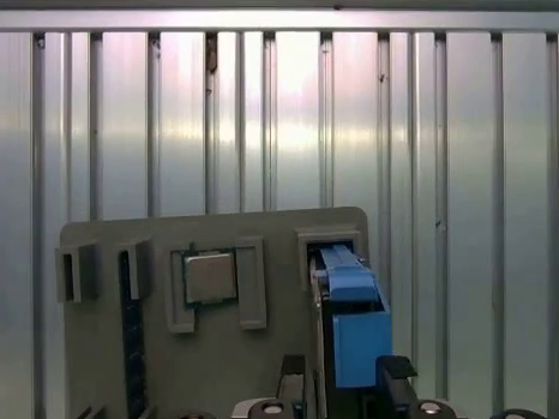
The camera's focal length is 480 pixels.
(1) A tool is carried from the disk straight over to the chip at x=209, y=277. Does it head right or left in the picture?
Solution: Left.
(2) A vertical line sweeps across the photo from right to left. Which does it reach last, the disk or the chip at x=209, y=277?
Solution: The chip.
(3) Suppose the disk were placed in the chip at x=209, y=277's spot. Would it appear larger in the camera image than it does now?
Solution: No.
